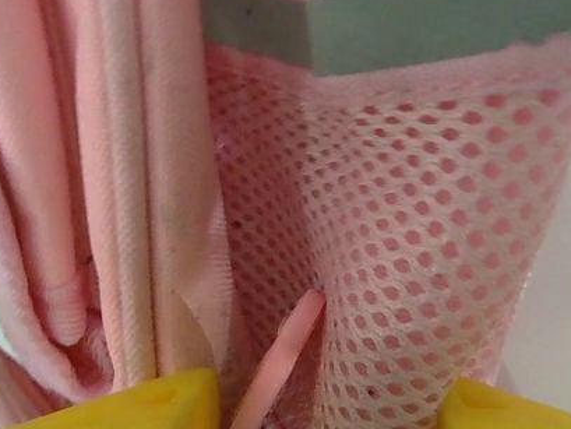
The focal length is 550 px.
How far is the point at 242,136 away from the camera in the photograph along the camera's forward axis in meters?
0.083

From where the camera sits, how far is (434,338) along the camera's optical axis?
0.065 meters

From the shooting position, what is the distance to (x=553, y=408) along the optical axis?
75 mm

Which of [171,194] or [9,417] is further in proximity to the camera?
[9,417]

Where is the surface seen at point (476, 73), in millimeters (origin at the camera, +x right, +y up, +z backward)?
(21, 15, -57)

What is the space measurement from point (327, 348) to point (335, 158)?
0.025 meters

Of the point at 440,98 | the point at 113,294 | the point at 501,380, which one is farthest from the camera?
the point at 501,380

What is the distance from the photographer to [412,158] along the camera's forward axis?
0.064 meters

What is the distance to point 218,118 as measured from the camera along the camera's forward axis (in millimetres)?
85

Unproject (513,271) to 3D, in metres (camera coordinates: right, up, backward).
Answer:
(0.026, -0.007, -0.062)

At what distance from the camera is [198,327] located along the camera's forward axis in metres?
0.084

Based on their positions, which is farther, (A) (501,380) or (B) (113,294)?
(A) (501,380)

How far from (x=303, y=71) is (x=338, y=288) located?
0.029 metres

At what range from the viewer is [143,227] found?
7.7 cm

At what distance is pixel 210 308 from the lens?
8.3 centimetres
